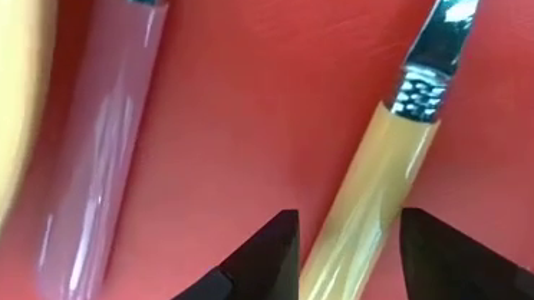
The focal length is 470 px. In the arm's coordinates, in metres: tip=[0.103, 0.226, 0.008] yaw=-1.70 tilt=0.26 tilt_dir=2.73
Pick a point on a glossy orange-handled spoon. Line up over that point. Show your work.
Glossy orange-handled spoon: at (379, 194)
Spot straight below the gripper: (349, 227)
Error right in the picture ~ 0.007 m
Error up in the picture ~ 0.011 m
Picture right, in the arm's axes = (cos(yaw), sin(yaw)) = (cos(-1.70), sin(-1.70)) = (-0.129, -0.992)
Picture up, in the arm's axes = (-sin(yaw), cos(yaw)) = (0.992, -0.129)
Move = error right * picture right + error up * picture up = 0.007 * (-0.129, -0.992) + 0.011 * (0.992, -0.129) = (0.010, -0.008) m
Goal = tip + move = (0.103, 0.226) + (0.010, -0.008) = (0.113, 0.218) m
Distance to move = sqrt(0.010**2 + (-0.008)**2) = 0.013 m
Lined up to begin with (within 0.02 m)? 0.013 < 0.02, so yes
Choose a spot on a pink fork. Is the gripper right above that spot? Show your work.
Pink fork: at (106, 167)
Spot straight below the gripper: (349, 227)
Error right in the picture ~ -0.054 m
Error up in the picture ~ 0.014 m
Picture right, in the arm's axes = (cos(yaw), sin(yaw)) = (cos(-1.70), sin(-1.70)) = (-0.129, -0.992)
Picture up, in the arm's axes = (-sin(yaw), cos(yaw)) = (0.992, -0.129)
Move = error right * picture right + error up * picture up = -0.054 * (-0.129, -0.992) + 0.014 * (0.992, -0.129) = (0.021, 0.052) m
Goal = tip + move = (0.103, 0.226) + (0.021, 0.052) = (0.124, 0.278) m
Distance to move = sqrt(0.021**2 + 0.052**2) = 0.056 m
Lined up (within 0.02 m)? 0.056 >= 0.02, so no
